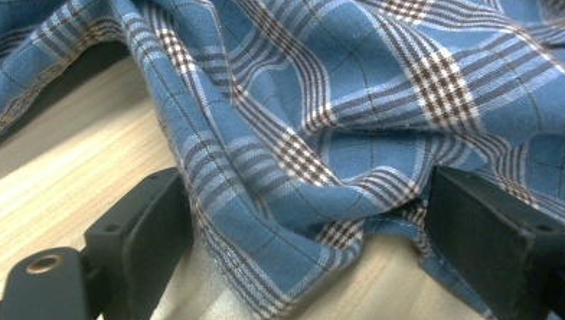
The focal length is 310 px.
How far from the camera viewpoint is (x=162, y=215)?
73 millimetres

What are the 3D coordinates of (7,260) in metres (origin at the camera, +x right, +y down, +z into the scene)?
(-0.090, 0.033, 0.100)

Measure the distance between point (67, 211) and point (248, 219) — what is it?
6.9 cm

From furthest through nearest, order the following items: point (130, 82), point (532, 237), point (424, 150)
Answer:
1. point (130, 82)
2. point (424, 150)
3. point (532, 237)

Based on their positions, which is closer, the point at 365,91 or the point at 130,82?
the point at 365,91

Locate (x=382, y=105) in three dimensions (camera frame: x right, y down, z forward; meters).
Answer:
(0.031, -0.016, 0.096)

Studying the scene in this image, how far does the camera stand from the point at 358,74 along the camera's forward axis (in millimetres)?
99

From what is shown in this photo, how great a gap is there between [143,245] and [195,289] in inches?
1.89

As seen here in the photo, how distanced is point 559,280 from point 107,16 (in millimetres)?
152

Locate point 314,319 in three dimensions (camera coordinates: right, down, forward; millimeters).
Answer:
(11, 54, 105)

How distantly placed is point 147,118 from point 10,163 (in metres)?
0.052

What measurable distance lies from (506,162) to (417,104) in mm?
37

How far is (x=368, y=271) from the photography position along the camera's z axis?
4.45 inches

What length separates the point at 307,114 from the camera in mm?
104

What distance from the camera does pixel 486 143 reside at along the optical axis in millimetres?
94

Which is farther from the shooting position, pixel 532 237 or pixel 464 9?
pixel 464 9

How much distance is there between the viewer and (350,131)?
0.349 ft

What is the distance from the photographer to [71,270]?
0.178ft

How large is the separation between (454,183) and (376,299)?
49 mm

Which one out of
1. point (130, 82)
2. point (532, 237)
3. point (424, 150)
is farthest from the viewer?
point (130, 82)

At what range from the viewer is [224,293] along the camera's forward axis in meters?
0.105

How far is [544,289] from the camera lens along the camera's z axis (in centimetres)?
6.9
